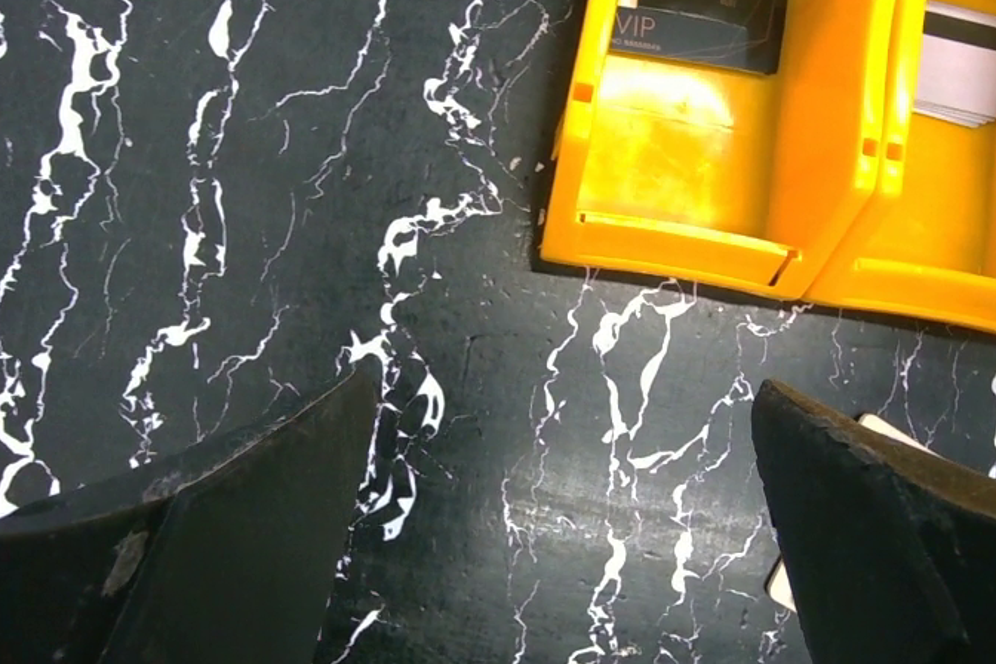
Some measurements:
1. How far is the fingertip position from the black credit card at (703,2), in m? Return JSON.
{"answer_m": 0.246}
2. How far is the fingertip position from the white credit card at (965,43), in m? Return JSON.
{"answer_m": 0.319}
